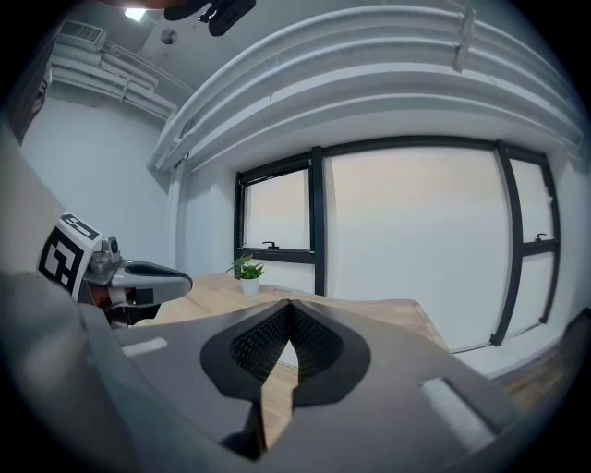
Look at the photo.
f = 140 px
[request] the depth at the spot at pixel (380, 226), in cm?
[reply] 89.3 cm
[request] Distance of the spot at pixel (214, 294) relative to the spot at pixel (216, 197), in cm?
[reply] 94.3 cm
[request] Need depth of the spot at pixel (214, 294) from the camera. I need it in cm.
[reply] 66.4 cm
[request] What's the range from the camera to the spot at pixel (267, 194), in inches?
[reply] 51.0 in
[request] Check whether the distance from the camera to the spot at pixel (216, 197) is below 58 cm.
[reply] no
